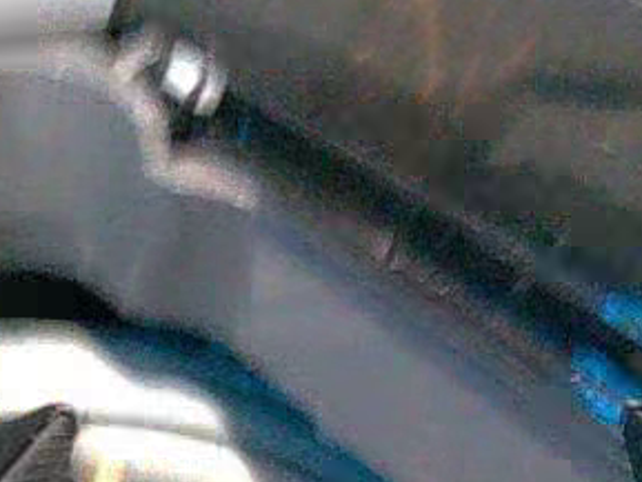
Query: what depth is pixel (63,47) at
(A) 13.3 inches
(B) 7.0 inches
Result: A
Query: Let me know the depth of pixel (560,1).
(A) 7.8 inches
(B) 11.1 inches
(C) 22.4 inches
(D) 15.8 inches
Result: B
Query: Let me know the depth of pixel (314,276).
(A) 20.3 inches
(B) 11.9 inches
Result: B
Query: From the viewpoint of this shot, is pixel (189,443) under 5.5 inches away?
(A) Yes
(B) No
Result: B
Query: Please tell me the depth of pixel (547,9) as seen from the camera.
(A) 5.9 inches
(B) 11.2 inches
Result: B
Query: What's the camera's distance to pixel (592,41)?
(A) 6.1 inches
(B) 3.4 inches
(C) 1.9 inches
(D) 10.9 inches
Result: D
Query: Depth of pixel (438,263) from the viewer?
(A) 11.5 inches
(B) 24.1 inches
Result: A
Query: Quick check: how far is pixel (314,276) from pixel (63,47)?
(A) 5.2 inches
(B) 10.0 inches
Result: A
